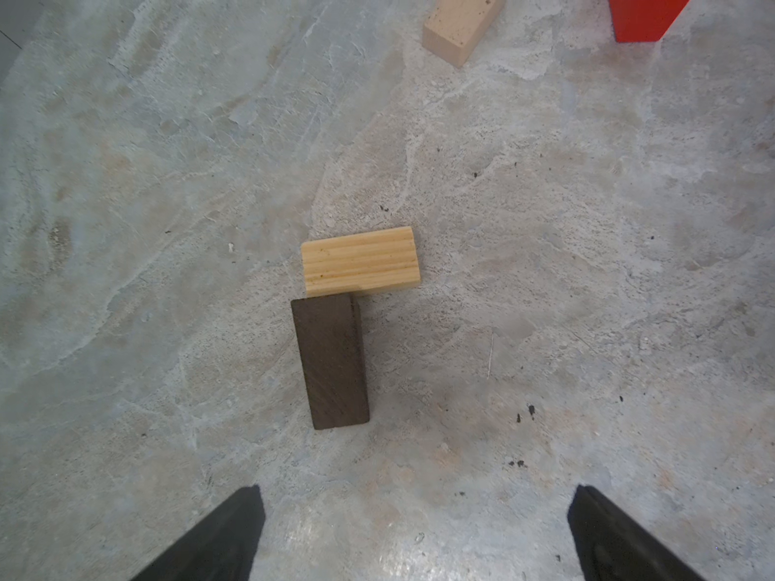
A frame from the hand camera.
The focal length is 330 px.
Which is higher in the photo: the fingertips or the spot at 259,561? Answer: the fingertips
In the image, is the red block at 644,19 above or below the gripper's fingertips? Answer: above
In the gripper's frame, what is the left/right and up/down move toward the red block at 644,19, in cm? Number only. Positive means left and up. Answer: -14.3, 14.8
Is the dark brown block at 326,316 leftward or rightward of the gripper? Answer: left
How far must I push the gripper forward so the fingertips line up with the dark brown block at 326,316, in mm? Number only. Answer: 82
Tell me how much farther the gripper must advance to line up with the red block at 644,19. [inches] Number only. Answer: 7.7
